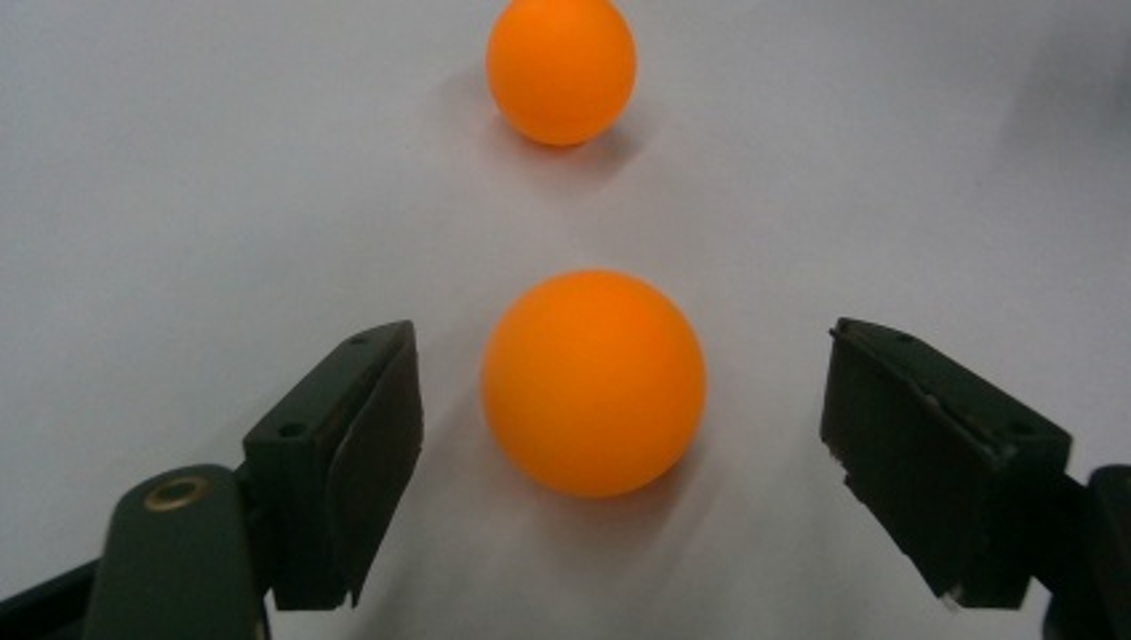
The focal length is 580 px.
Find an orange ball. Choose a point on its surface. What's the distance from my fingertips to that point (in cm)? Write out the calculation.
Where the fingertips would meet: at (615, 358), depth ≈ 11.4 cm
Orange ball: at (596, 369), depth ≈ 8.9 cm
Forward = object depth - fingertip depth = 8.9 - 11.4 = -2.5 cm
Right of the fingertips ≈ -0.5 cm
Down from the fingertips ≈ 0.0 cm
Total distance = sqrt(forward^2 + right^2 + down^2) = sqrt((-2.5)^2 + (-0.5)^2 + 0.0^2) = 2.5 cm
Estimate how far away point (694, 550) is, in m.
0.113
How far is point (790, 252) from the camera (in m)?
0.158
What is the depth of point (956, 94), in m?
0.210
